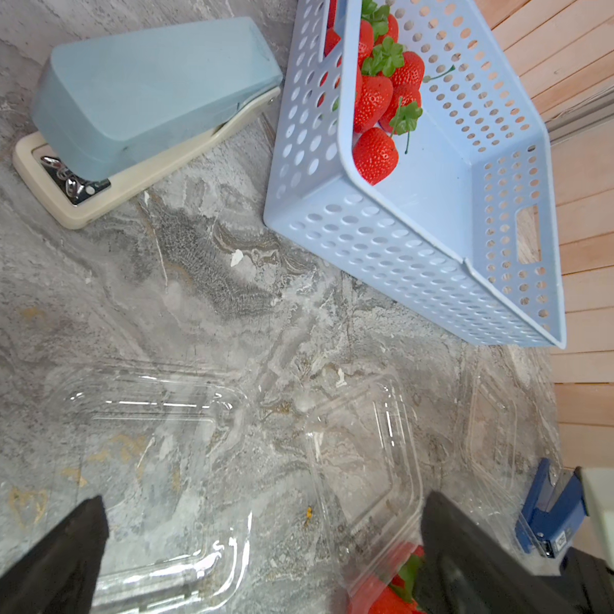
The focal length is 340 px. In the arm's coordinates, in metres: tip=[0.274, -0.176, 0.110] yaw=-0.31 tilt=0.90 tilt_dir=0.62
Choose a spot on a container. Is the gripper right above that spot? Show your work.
Container: at (419, 233)
Spot straight below the gripper: (147, 457)
Offset right in the picture ~ 0.119 m
Offset up in the picture ~ 0.112 m
Picture right, in the arm's axes = (cos(yaw), sin(yaw)) = (cos(-0.31), sin(-0.31)) = (0.952, -0.305)
Picture up, in the arm's axes = (-sin(yaw), cos(yaw)) = (0.305, 0.952)
Move = offset right * picture right + offset up * picture up = 0.119 * (0.952, -0.305) + 0.112 * (0.305, 0.952) = (0.147, 0.070) m
Target = tip + move = (0.274, -0.176) + (0.147, 0.070) = (0.421, -0.106) m
Distance to move = sqrt(0.147**2 + 0.070**2) = 0.163 m
Lined up (within 0.02 m)? 0.163 >= 0.02, so no
